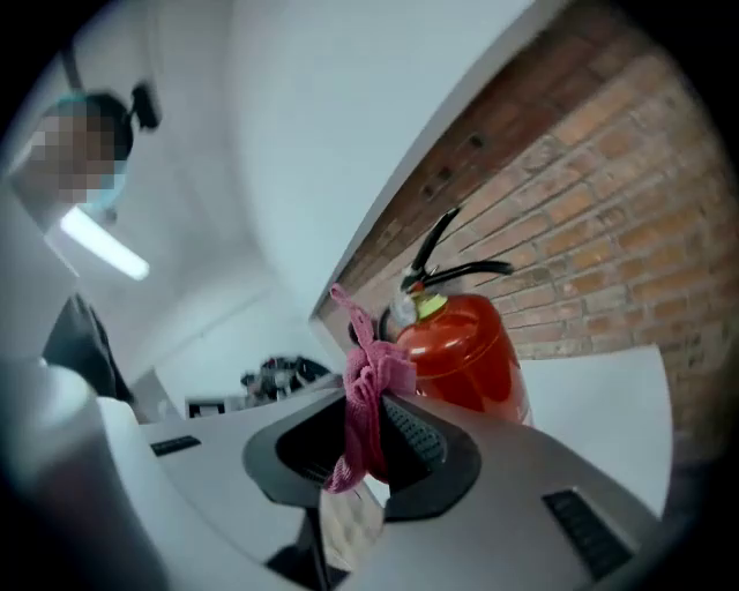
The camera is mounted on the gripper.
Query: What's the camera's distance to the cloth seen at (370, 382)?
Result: 3.9 inches
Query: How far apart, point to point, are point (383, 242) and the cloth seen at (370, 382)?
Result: 27.1 inches
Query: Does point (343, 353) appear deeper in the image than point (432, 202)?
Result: yes
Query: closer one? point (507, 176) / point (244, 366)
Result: point (507, 176)
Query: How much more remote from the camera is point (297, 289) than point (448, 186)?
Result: 56.6 inches
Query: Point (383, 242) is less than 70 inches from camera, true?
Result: yes
